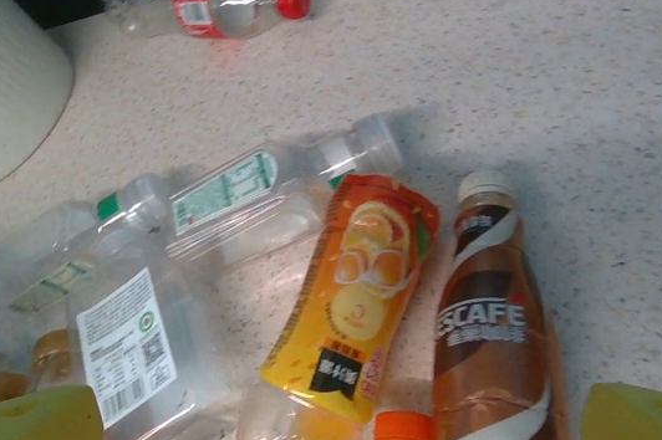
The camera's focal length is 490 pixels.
Input: If the image were flipped vertically, which would be further left, the yellow-orange juice bottle at (361,300) or the brown coffee bottle at (492,349)?
Output: the yellow-orange juice bottle
Input: Which direction of camera yaw, left or right, would take the brown coffee bottle at (492,349) farther from the middle of the image?
Output: left
